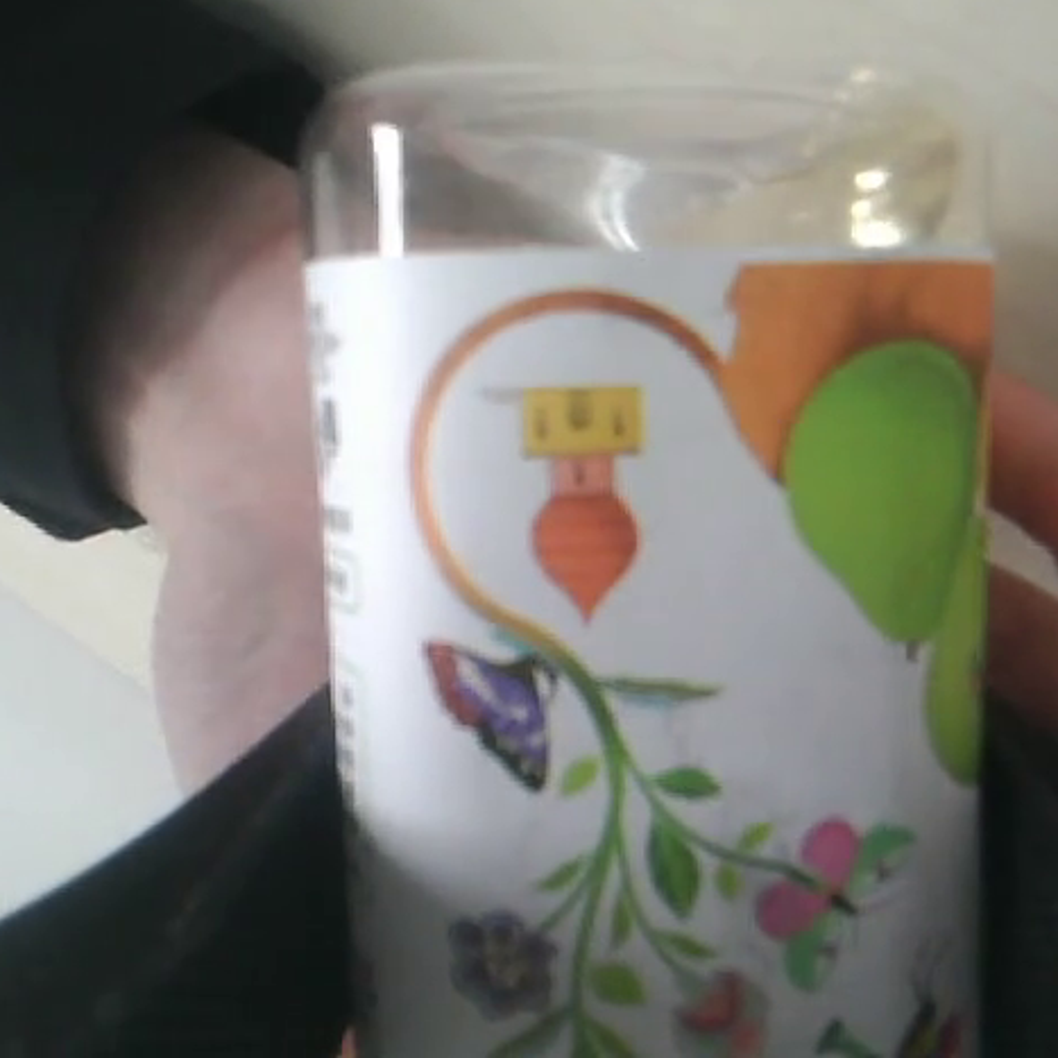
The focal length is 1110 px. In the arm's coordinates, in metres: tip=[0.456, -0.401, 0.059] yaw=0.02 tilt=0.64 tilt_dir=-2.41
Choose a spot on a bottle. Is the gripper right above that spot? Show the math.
Bottle: pixel (649, 653)
Spot straight below the gripper: (931, 366)
Gap right in the picture ≈ 0.006 m (measured parallel to the ground, though from here the point appears left of the landing spot)
Gap up in the picture ≈ 0.044 m (measured parallel to the ground, though from here the point appears below the landing spot)
Picture right, in the arm's axes = (cos(yaw), sin(yaw)) = (cos(0.02), sin(0.02)) = (1.000, 0.020)
Picture up, in the arm's axes = (-sin(yaw), cos(yaw)) = (-0.020, 1.000)
Move = gap right × picture right + gap up × picture up = 0.006 × (1.000, 0.020) + 0.044 × (-0.020, 1.000) = (0.005, 0.044) m
New position = tip + move = (0.456, -0.401) + (0.005, 0.044) = (0.461, -0.357) m
Length of the move = √(0.005² + 0.044²) = 0.044 m
Lined up (within 0.02 m)? 0.044 ≥ 0.02, so no
